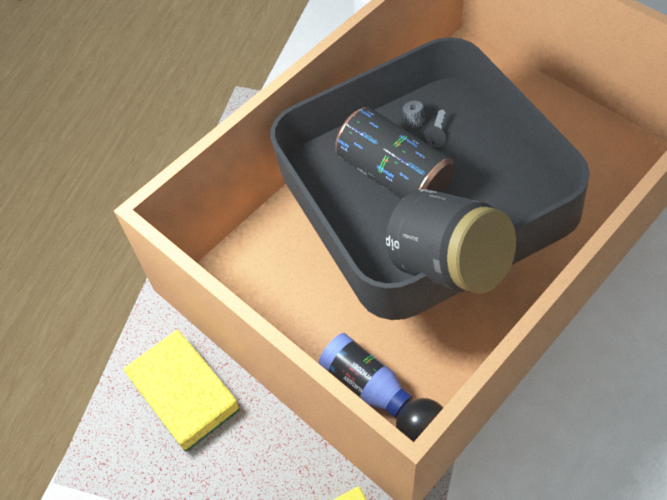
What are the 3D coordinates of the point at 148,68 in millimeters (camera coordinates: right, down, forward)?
(-569, -558, 2483)

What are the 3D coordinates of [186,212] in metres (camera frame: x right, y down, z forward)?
(-0.166, -0.043, 0.909)

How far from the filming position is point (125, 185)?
7.380 ft

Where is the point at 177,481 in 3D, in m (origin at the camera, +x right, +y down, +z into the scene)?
(-0.165, 0.244, 0.852)

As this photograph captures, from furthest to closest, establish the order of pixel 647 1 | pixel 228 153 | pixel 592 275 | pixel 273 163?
pixel 647 1
pixel 273 163
pixel 228 153
pixel 592 275

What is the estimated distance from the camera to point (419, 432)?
81.0 cm

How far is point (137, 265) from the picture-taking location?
2109 millimetres

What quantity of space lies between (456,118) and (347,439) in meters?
0.403

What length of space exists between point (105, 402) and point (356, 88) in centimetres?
45.9

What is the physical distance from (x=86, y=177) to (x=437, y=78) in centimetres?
151.8

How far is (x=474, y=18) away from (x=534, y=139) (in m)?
0.321

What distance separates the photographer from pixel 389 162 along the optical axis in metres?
0.856

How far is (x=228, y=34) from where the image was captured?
8.343 feet

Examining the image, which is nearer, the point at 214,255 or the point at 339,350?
the point at 339,350

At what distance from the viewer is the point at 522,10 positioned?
107.1cm

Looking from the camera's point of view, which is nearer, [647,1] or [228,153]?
[228,153]

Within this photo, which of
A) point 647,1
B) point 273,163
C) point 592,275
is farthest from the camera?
point 647,1

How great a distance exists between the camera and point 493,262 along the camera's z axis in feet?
2.481

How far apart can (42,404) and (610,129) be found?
145.8 cm

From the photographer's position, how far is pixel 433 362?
2.967ft

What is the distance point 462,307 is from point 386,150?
0.697 ft

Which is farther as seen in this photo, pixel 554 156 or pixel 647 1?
pixel 647 1

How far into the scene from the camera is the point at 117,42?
2.550m
